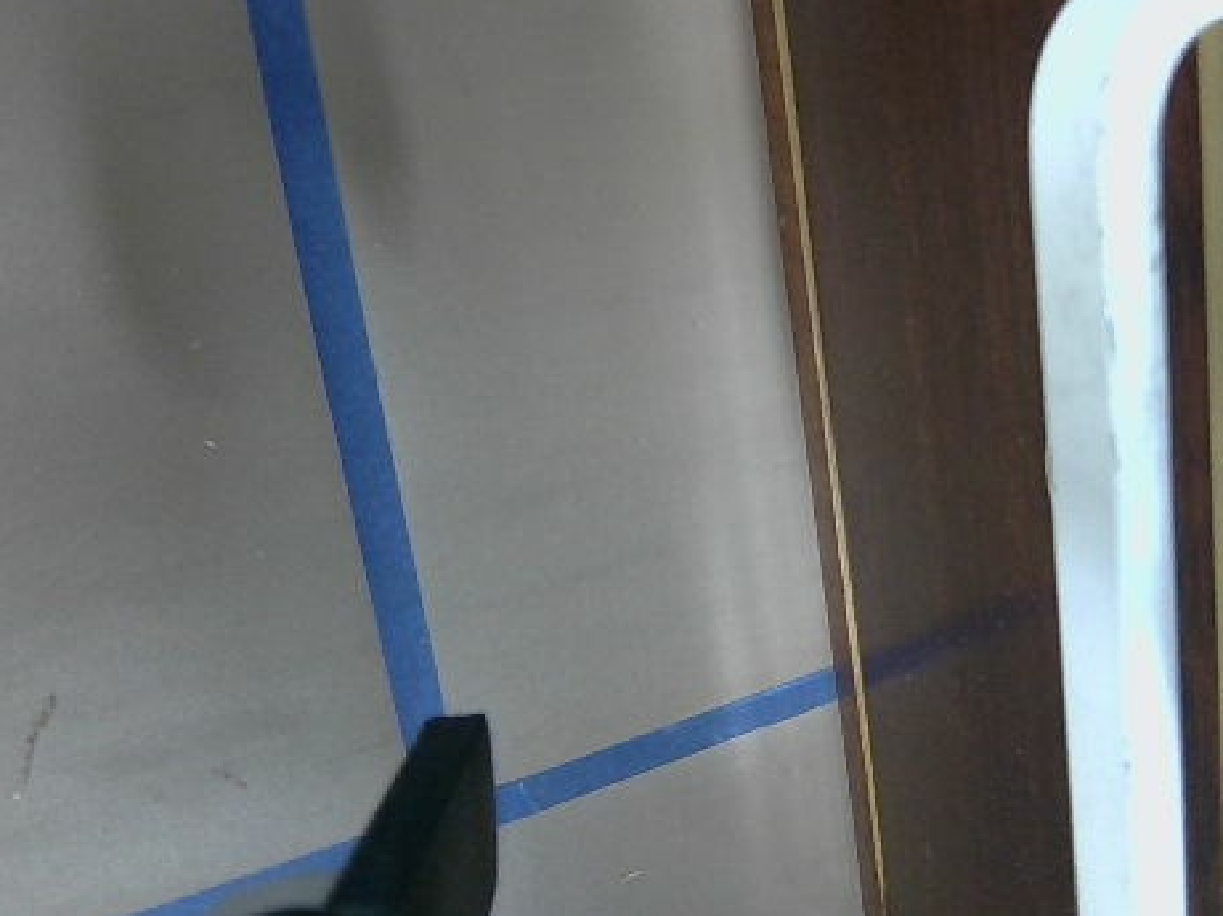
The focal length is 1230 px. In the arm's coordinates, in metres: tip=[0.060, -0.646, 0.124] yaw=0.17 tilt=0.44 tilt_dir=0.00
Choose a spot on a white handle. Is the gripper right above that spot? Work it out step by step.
White handle: at (1131, 22)
Where the gripper would land: (579, 461)
Error right in the picture ≈ 0.012 m
Error up in the picture ≈ 0.089 m
Picture right, in the arm's axes = (cos(yaw), sin(yaw)) = (cos(0.17), sin(0.17)) = (0.986, 0.169)
Picture up, in the arm's axes = (-sin(yaw), cos(yaw)) = (-0.169, 0.986)
Move = error right × picture right + error up × picture up = 0.012 × (0.986, 0.169) + 0.089 × (-0.169, 0.986) = (-0.003, 0.090) m
Target = tip + move = (0.060, -0.646) + (-0.003, 0.090) = (0.057, -0.556) m
Distance to move = √((-0.003)² + 0.090²) = 0.090 m
Lined up (within 0.02 m)? 0.090 ≥ 0.02, so no
